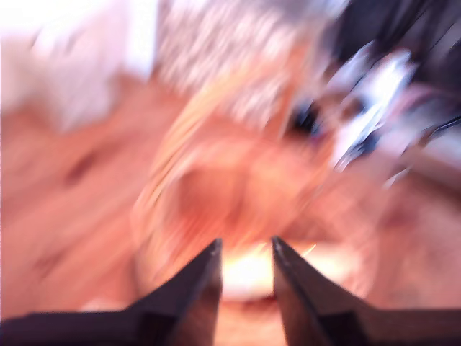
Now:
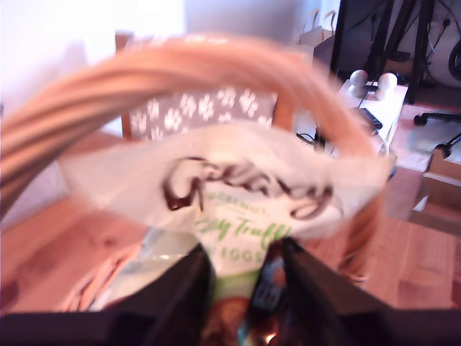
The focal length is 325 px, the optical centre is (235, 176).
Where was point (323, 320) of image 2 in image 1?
on the gripper
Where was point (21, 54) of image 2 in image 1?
out of view
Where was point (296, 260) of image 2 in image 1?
on the gripper
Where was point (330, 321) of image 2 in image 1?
on the gripper
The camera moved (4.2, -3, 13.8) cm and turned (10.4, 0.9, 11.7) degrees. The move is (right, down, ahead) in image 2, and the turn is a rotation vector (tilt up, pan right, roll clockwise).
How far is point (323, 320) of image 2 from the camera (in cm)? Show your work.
Same point in image 1: it moves with the camera, so can't triangulate
Depth by eye ~ 8.6 cm
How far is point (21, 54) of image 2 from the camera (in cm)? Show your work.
Same point in image 1: out of view, so can't triangulate
Depth by eye ~ 47.5 cm
